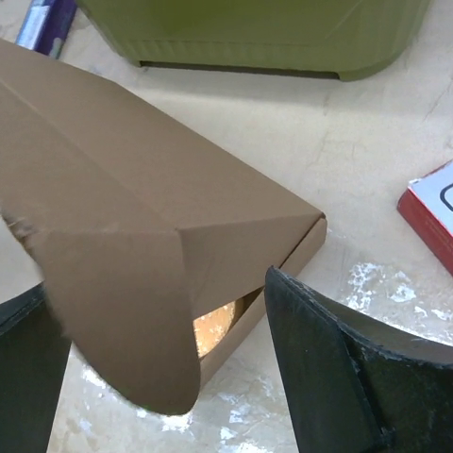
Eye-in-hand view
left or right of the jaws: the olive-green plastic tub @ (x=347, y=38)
Right
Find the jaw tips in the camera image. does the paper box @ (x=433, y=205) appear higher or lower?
Higher
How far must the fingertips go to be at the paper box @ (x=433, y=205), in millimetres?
Roughly 220 millimetres
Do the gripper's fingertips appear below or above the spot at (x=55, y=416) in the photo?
Above
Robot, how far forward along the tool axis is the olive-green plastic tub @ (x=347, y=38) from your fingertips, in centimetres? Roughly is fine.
Roughly 23 centimetres
